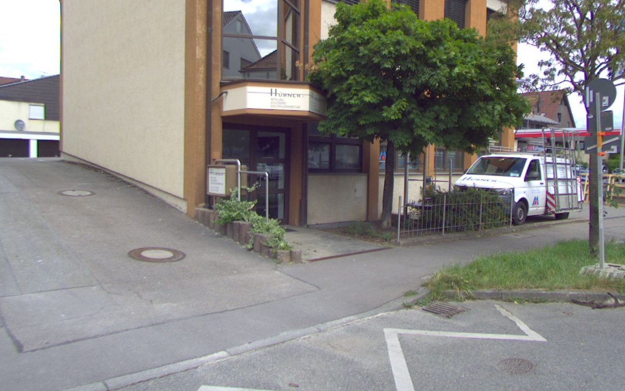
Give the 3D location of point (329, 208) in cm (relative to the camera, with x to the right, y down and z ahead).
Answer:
(41, 29, 1128)

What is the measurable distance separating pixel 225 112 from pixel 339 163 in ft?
12.5

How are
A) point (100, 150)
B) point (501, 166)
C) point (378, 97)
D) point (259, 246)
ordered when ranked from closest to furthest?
1. point (259, 246)
2. point (378, 97)
3. point (100, 150)
4. point (501, 166)

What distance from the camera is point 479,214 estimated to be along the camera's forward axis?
10538 millimetres

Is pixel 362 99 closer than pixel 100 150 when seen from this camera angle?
Yes

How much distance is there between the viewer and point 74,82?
1535 cm

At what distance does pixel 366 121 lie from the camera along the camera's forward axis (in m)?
8.93

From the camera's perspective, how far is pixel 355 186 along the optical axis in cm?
1182

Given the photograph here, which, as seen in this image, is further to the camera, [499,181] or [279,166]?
[499,181]

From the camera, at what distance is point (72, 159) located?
51.9 ft

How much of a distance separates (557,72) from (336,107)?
4052mm

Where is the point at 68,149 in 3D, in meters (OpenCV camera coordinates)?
(-8.61, -1.55, 16.09)

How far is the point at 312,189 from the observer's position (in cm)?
1088

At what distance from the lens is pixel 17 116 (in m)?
36.5

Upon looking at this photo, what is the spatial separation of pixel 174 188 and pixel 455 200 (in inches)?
232

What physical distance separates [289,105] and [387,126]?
1950mm

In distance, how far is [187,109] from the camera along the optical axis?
8.99m

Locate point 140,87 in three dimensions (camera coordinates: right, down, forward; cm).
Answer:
(-409, -246, 1085)

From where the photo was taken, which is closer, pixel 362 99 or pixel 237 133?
pixel 362 99

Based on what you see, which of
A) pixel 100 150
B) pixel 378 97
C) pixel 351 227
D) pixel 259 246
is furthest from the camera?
pixel 100 150

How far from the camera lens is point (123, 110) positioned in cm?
1178

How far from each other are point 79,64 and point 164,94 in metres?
7.02

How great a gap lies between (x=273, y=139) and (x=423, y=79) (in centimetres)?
463
